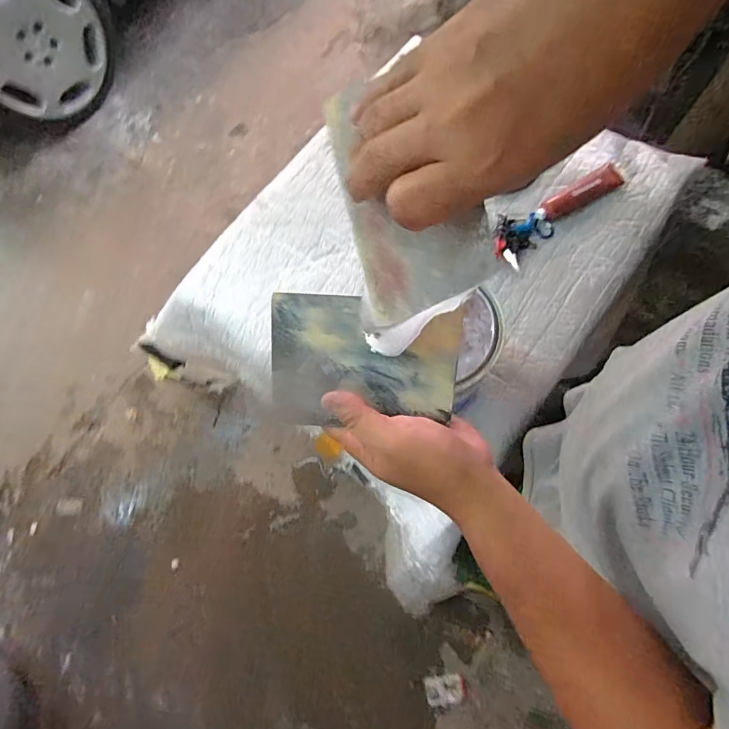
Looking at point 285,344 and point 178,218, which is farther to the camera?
point 178,218

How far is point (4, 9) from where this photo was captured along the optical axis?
1565 millimetres

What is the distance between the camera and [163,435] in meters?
1.501

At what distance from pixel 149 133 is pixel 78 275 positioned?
2.389 feet

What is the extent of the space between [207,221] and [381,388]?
5.271 feet

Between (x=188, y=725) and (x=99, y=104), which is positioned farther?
(x=99, y=104)

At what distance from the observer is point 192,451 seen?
1515 millimetres

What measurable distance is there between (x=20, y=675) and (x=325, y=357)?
1.618 m

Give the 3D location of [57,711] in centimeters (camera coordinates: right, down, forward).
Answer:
(-84.5, 95.6, 126.3)

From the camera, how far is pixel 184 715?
1303 millimetres

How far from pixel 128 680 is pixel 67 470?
26.26 inches

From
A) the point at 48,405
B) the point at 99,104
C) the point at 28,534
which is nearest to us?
the point at 28,534

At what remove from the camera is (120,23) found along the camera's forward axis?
1.877 m

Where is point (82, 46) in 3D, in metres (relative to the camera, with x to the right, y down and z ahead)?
(-1.098, -1.238, 1.784)

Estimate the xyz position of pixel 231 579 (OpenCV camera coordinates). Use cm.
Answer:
(-41.9, 68.0, 144.8)

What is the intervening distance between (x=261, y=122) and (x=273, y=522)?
5.051 ft

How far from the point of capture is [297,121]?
2058 mm

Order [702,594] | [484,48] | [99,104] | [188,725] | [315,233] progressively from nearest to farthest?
[484,48] < [702,594] < [315,233] < [188,725] < [99,104]

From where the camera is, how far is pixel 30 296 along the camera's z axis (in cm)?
159.3

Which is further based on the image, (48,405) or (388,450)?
(48,405)

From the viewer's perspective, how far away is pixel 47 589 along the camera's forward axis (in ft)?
4.651

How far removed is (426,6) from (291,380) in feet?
7.874

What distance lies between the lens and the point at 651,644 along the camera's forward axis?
320 millimetres
